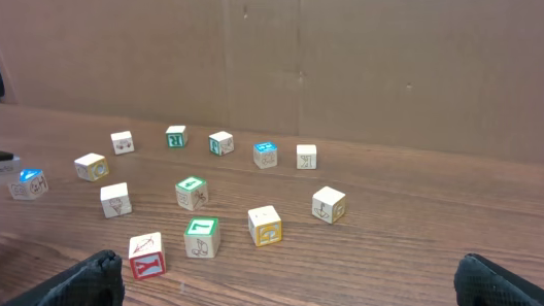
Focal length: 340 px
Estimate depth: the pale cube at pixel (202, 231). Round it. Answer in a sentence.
The pale cube at pixel (202, 231) has a depth from the camera of 14 inches.
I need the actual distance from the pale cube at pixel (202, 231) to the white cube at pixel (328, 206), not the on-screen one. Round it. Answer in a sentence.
A straight line from the pale cube at pixel (202, 231) to the white cube at pixel (328, 206) would be 6 inches long.
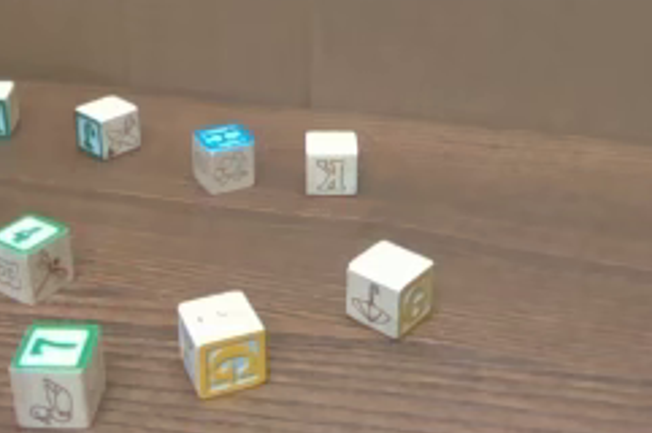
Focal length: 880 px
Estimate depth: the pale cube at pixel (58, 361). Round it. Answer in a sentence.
The pale cube at pixel (58, 361) has a depth from the camera of 14 inches.
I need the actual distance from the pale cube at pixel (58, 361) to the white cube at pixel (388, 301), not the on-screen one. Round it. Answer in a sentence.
A straight line from the pale cube at pixel (58, 361) to the white cube at pixel (388, 301) would be 6 inches long.
